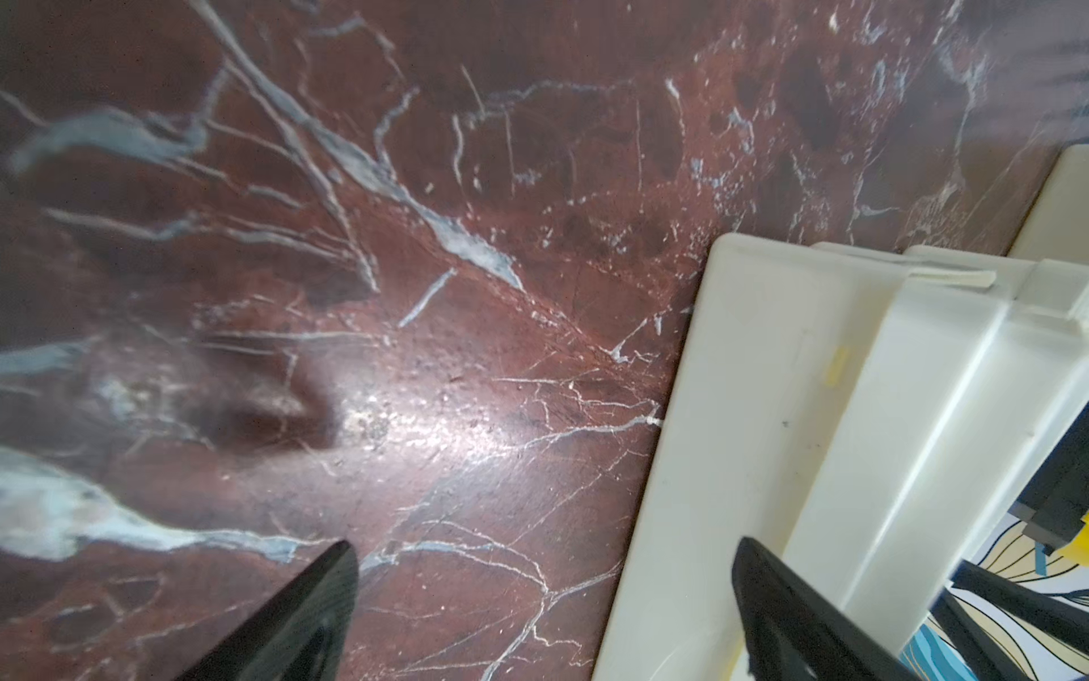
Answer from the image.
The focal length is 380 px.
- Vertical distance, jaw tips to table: 5.1 cm
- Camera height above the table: 10.7 cm
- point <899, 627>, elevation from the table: 9.8 cm
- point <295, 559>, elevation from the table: 0.0 cm
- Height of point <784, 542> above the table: 6.5 cm
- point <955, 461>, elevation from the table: 9.0 cm
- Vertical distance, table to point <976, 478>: 9.4 cm
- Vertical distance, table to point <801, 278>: 3.9 cm
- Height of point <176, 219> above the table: 0.0 cm
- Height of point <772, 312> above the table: 3.4 cm
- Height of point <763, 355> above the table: 3.6 cm
